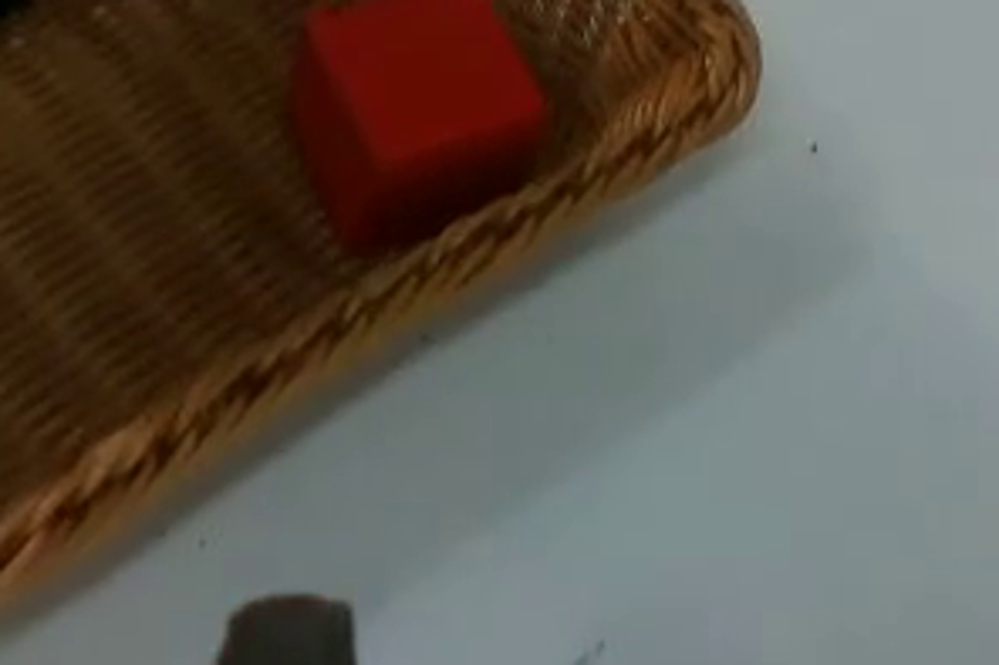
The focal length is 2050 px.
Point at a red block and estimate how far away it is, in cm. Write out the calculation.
Location: (416, 92)
Edge pixels: (301, 151), (525, 66)
Span in the image = sqrt((525 - 301)^2 + (151 - 66)^2) = 240 px
Actual span ≈ 6.6 cm
Depth = focal length * actual span / span in the image = 2050 * 6.6 / 240 = 56.4 cm
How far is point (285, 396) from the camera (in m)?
0.474
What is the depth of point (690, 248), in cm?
57.3
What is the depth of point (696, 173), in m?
0.588
